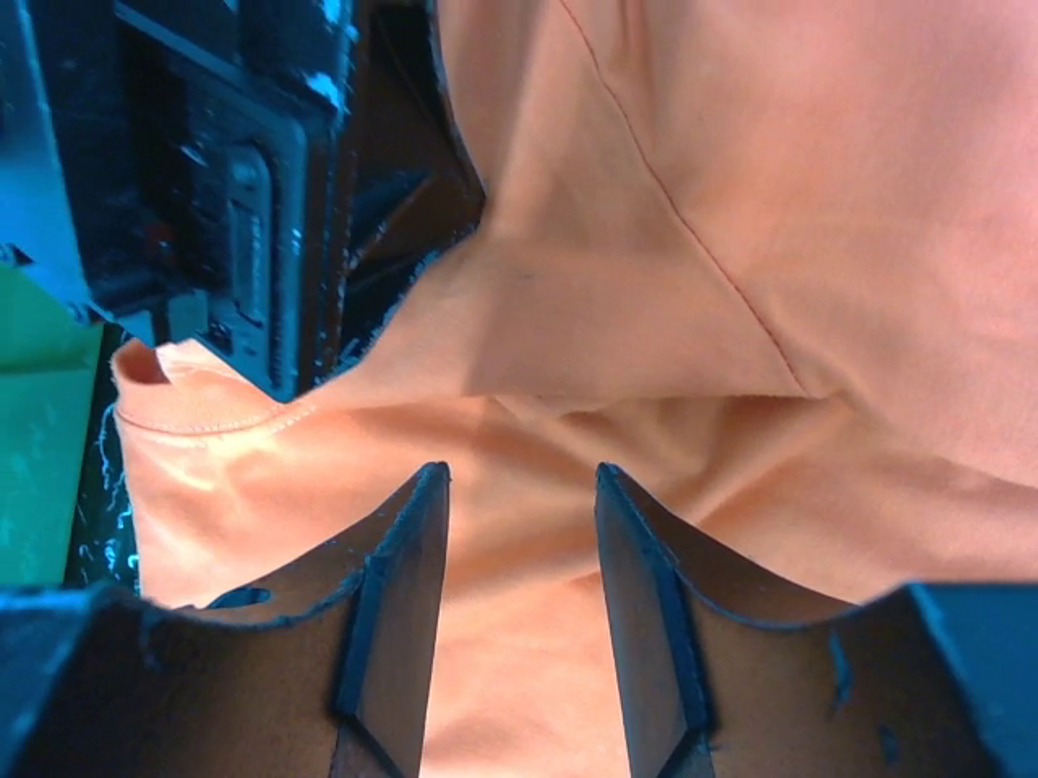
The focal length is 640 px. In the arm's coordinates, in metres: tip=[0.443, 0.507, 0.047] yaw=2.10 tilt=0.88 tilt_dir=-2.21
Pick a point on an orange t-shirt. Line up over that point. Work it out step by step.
Orange t-shirt: pixel (743, 282)
Spot straight below the gripper: (561, 459)
Error right in the picture ≈ 0.046 m
Error up in the picture ≈ 0.046 m
Picture right, in the arm's axes = (cos(yaw), sin(yaw)) = (cos(2.10), sin(2.10)) = (-0.505, 0.863)
Picture up, in the arm's axes = (-sin(yaw), cos(yaw)) = (-0.863, -0.505)
Move = error right * picture right + error up * picture up = 0.046 * (-0.505, 0.863) + 0.046 * (-0.863, -0.505) = (-0.063, 0.016) m
Goal = tip + move = (0.443, 0.507) + (-0.063, 0.016) = (0.380, 0.523) m
Length of the move = sqrt((-0.063)^2 + 0.016^2) = 0.065 m
Lined up before moving (within 0.02 m)? 0.065 >= 0.02, so no
